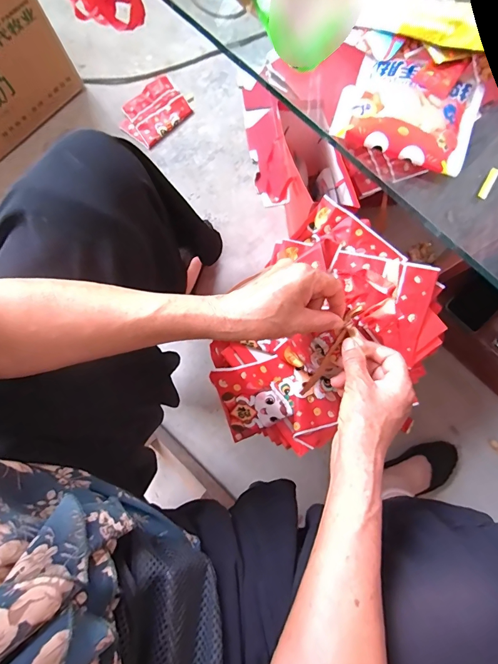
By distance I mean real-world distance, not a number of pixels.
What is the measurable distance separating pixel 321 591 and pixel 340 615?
0.02 metres

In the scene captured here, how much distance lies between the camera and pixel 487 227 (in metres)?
1.22

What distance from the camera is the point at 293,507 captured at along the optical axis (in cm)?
47.7

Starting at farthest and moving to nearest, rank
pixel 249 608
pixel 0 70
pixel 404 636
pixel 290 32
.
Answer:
pixel 0 70
pixel 290 32
pixel 249 608
pixel 404 636

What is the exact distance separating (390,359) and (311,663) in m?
0.25

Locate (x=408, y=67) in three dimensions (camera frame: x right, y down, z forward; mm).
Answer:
(150, -249, 332)

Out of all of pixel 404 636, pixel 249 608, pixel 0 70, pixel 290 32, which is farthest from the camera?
pixel 0 70

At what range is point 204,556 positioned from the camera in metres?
0.32

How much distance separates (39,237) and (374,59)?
1.152 ft

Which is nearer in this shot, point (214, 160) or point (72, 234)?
point (72, 234)

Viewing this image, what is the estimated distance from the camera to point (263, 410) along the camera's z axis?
489mm

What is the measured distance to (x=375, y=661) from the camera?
0.754 feet

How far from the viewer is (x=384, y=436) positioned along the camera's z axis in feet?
0.99

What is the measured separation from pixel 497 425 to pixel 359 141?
0.71 m

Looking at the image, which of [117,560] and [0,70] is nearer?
[117,560]

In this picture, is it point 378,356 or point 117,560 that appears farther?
point 378,356

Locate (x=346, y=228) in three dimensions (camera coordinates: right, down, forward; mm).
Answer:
(147, -157, 534)

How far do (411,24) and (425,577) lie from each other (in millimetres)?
482

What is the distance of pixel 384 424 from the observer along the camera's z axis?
0.993 ft

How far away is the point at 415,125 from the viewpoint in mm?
315

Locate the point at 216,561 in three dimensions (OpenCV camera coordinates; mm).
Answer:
(-31, 220, 339)

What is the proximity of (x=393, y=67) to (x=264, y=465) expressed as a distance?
26.37 inches

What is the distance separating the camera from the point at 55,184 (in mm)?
295
